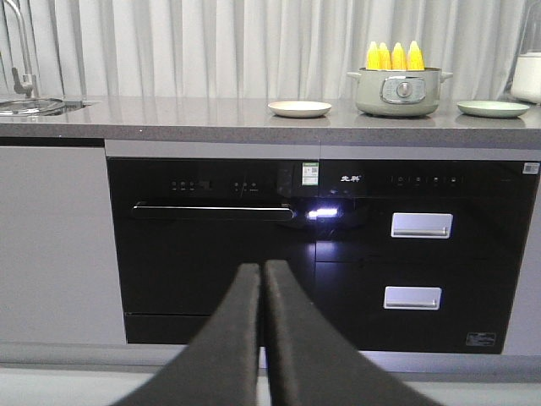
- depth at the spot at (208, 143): 1122 millimeters.
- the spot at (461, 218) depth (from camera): 1167 millimeters.
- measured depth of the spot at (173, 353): 1350 millimeters.
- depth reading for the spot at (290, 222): 1189 millimeters.
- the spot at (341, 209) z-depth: 1171 millimeters.
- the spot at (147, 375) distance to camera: 1356 millimeters.
